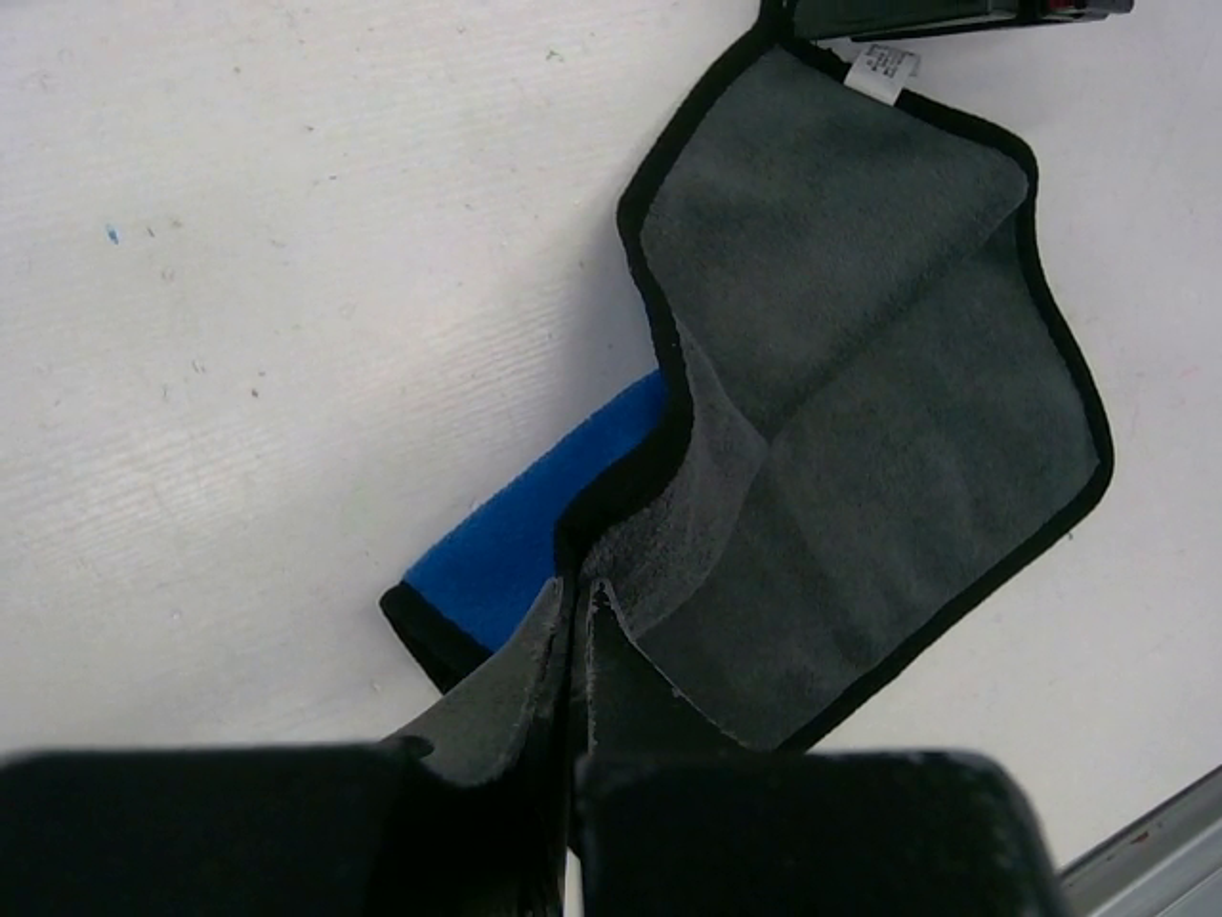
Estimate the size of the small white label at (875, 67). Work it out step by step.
True size ≈ 2.2 cm
Edges: (857, 59), (905, 81)
Size in the image = √((905 − 857)² + (81 − 59)²) = 53 px
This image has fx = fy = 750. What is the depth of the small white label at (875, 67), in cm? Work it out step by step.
Depth = focal length × true size / size in the image = 750 × 2.2 / 53 = 31.1 cm
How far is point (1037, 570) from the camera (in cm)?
31.4
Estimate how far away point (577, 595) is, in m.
0.13
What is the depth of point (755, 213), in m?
0.28
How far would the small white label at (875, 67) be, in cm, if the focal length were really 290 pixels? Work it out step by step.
Depth = focal length × true size / size in the image = 290 × 2.2 / 53 = 12.0 cm
